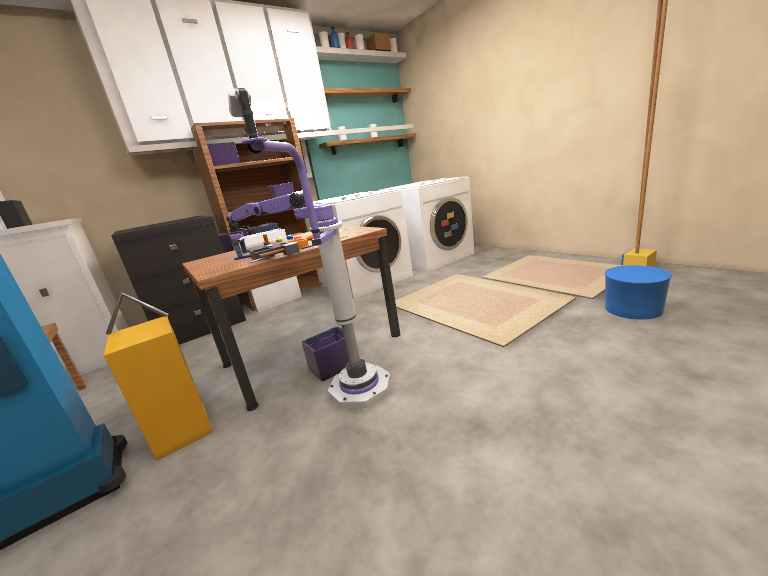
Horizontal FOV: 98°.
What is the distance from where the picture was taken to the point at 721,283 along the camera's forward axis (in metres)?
2.51

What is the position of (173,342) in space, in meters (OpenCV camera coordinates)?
(-1.031, 0.267, 1.624)

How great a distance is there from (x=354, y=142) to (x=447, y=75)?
144.8 cm

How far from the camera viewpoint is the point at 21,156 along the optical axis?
9.512ft

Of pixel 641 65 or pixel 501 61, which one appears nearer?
pixel 641 65

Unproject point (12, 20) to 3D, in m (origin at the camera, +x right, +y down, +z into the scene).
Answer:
(-3.065, -2.207, 2.735)

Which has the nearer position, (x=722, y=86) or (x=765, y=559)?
(x=765, y=559)

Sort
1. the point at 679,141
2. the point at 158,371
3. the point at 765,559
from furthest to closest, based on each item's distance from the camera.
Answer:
the point at 679,141
the point at 158,371
the point at 765,559

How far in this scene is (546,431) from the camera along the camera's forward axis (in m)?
1.47

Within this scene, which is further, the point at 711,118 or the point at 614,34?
the point at 614,34

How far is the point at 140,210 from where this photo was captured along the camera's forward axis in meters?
3.45

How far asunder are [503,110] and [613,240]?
1.88 metres

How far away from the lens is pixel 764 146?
2.37 m

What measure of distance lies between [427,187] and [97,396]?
3408mm

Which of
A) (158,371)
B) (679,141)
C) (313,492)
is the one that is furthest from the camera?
(679,141)

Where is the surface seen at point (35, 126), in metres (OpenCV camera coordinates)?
(-3.065, -1.421, 2.916)

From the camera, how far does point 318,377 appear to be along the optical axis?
213.1cm

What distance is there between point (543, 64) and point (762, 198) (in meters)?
2.17

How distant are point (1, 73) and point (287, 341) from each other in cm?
325.4

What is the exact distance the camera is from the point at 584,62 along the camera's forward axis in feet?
10.03

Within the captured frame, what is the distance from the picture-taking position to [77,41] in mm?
2972

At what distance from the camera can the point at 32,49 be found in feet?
9.27

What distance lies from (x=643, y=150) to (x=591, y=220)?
739 millimetres
